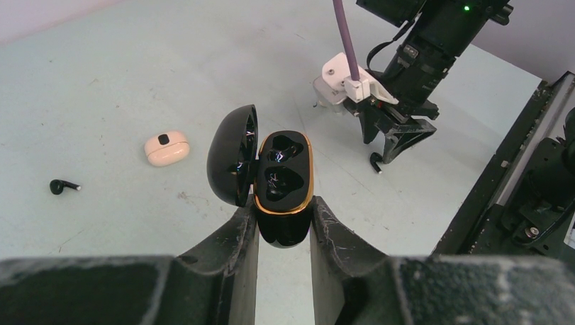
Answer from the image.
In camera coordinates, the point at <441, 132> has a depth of 465 mm.
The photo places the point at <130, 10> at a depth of 589 mm.
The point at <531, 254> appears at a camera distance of 357 mm.
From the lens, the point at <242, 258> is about 78 mm away.
